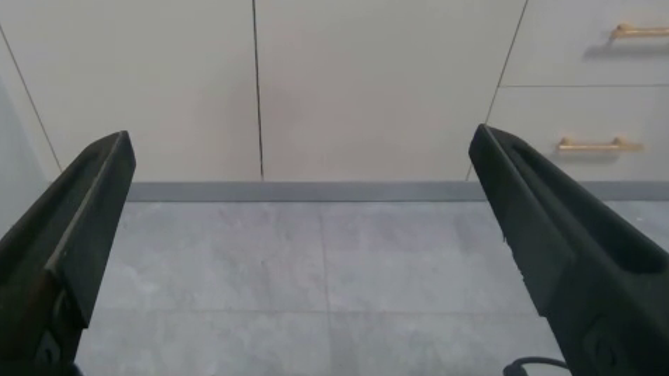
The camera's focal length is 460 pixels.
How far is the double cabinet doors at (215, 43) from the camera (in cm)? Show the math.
Real span ≈ 80.2 cm
Edge pixels: (9, 43), (509, 43)
Span in the image = 509 − 9 = 500 px
Distance = focal length × real span / span in the image = 460 × 80.2 / 500 = 73.8 cm
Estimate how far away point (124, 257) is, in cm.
91.8
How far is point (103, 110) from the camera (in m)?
0.808
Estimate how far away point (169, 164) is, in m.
0.897
